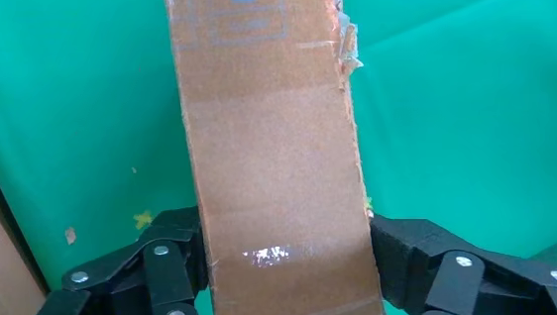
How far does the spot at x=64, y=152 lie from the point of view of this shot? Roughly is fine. I'd say 13 in.
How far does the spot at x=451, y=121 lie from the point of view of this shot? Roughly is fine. I'd say 17 in.
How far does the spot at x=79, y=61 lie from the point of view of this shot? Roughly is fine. I'd say 13 in.
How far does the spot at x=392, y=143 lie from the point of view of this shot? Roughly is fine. I'd say 16 in.
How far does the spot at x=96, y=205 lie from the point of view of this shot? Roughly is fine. I'd say 13 in.
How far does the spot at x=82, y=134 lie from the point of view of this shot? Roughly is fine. I'd say 13 in.
